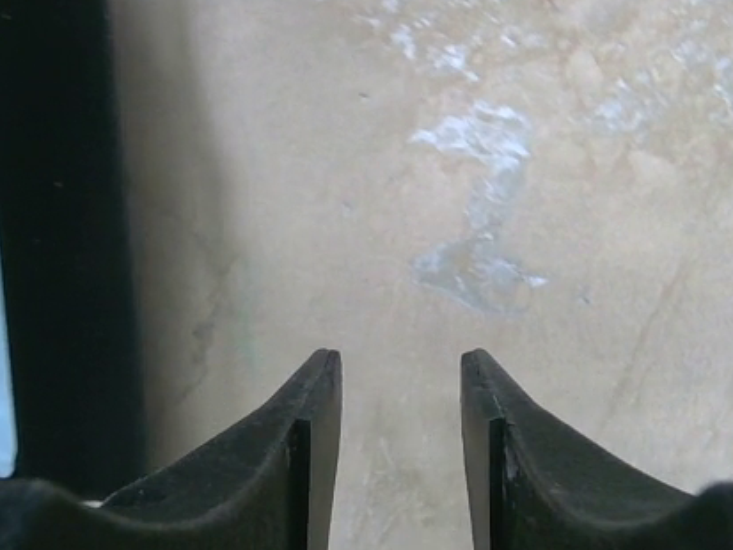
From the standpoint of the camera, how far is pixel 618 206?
0.623 ft

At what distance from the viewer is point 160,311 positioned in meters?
0.21

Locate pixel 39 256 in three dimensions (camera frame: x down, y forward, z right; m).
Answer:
(-0.005, 0.209, -0.095)

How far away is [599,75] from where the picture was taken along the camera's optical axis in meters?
0.19

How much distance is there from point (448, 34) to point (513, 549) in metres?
0.16

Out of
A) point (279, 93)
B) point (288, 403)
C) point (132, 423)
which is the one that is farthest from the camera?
point (279, 93)

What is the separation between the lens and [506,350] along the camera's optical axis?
7.73 inches

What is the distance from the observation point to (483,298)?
19.7 centimetres

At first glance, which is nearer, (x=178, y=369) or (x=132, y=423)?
(x=132, y=423)

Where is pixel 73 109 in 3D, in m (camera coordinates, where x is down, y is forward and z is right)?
(-0.046, 0.200, -0.082)

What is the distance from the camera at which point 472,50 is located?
0.20 meters

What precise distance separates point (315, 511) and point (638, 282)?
0.412 feet

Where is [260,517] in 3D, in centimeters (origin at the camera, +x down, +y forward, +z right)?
(2.4, 6.9, -1.1)

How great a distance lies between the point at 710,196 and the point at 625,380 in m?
0.06

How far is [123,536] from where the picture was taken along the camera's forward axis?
4.4cm

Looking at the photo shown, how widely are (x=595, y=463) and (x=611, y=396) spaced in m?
0.12

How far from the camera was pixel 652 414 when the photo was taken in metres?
0.19

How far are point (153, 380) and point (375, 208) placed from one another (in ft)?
0.28

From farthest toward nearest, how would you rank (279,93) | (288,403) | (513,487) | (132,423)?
1. (279,93)
2. (132,423)
3. (288,403)
4. (513,487)

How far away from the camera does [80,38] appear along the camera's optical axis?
0.19 metres

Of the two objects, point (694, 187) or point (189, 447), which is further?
point (189, 447)

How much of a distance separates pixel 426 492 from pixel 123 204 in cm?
11.5
